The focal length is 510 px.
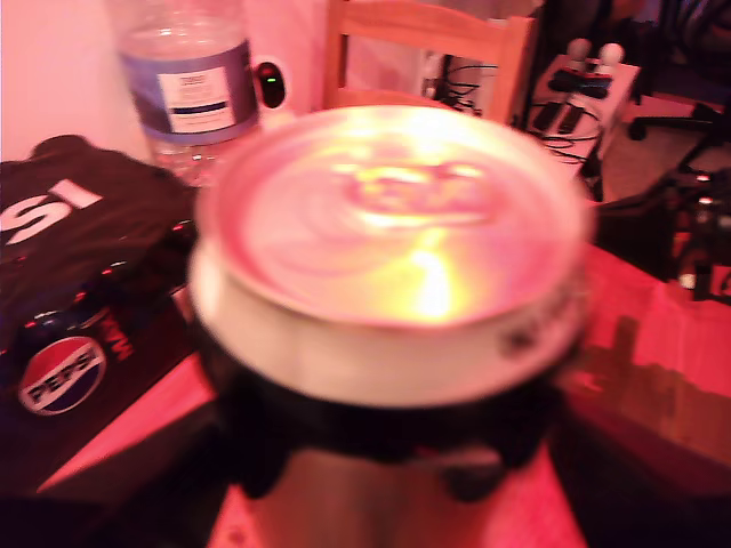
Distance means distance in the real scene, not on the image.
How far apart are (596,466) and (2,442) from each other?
397mm

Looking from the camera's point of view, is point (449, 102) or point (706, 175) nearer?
point (706, 175)

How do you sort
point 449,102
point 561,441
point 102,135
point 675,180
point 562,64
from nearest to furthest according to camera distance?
point 561,441, point 675,180, point 102,135, point 449,102, point 562,64

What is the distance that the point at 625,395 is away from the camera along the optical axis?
0.450m

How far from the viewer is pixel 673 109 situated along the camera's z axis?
2.581 meters

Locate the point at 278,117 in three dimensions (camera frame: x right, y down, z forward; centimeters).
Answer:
(-14.0, -24.1, 76.3)

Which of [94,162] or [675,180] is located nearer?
[675,180]

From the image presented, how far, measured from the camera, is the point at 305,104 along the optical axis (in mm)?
970

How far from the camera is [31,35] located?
530 mm

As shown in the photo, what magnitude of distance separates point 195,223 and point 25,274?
131 millimetres

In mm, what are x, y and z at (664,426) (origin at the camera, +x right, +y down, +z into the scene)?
(240, 120, 428)

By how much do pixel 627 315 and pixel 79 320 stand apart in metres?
0.489

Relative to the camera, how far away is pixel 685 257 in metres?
0.329

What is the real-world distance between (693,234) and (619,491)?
295 millimetres

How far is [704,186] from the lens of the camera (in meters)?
0.352

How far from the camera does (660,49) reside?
2.540 metres

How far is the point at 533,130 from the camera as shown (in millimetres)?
1531

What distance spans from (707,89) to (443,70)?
5.887 feet

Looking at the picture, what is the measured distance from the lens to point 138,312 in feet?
1.370

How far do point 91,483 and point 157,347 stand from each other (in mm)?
387

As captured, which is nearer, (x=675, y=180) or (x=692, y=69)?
(x=675, y=180)

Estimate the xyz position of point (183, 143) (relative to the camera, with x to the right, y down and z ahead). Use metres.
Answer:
(-0.232, -0.168, 0.634)

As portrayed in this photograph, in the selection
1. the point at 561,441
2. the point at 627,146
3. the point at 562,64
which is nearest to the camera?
the point at 561,441
